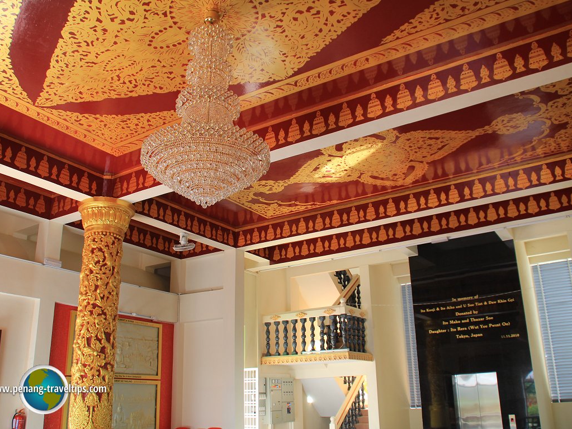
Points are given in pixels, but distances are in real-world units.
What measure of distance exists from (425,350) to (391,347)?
6.66ft

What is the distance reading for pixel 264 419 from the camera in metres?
11.6

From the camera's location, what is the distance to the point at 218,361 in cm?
926

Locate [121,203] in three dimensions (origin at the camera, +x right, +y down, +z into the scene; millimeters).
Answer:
(-2146, -138, 6963)

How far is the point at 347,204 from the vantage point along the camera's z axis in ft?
29.0

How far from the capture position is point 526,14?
4450 mm

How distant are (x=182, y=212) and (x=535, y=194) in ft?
17.9

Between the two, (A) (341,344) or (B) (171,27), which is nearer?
(B) (171,27)

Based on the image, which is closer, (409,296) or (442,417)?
(442,417)

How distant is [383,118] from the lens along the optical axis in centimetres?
519

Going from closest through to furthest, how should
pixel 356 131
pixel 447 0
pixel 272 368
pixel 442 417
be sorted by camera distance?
pixel 447 0, pixel 356 131, pixel 442 417, pixel 272 368

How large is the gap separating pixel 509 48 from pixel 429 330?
702 centimetres

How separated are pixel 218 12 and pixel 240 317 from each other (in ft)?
20.0

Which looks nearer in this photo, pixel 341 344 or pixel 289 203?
pixel 289 203

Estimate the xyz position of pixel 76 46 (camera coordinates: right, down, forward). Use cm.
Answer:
(-184, -148, 471)

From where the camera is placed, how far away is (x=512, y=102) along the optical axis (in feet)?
19.4

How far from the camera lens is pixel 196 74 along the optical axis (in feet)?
14.3

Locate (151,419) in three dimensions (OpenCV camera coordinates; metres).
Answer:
(-2.28, 3.47, 9.04)

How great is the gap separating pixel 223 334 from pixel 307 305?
5.28 meters

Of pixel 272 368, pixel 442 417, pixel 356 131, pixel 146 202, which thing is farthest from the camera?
pixel 272 368

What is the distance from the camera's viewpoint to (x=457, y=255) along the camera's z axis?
34.6 ft

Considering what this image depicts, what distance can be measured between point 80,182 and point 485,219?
6033mm

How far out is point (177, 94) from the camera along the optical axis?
217 inches
